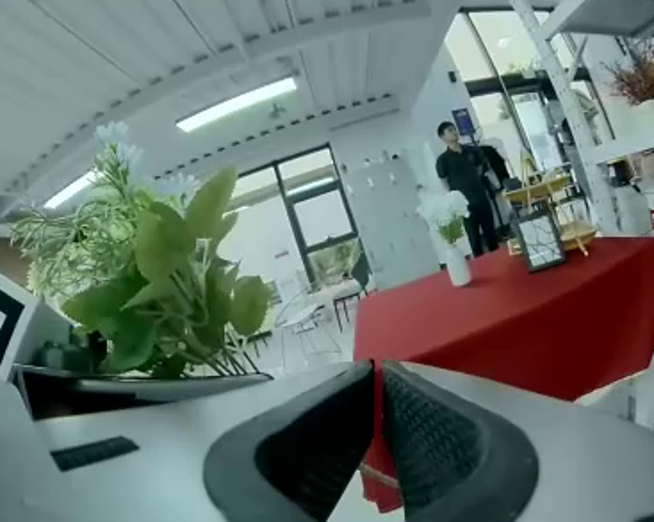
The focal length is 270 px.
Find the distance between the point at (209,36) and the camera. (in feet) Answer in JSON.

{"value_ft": 5.7}

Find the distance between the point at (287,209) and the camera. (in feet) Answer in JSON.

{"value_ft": 13.0}

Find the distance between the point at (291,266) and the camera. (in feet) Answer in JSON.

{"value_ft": 13.3}

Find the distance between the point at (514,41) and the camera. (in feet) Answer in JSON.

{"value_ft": 10.9}

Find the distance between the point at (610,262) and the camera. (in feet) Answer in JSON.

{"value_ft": 1.3}

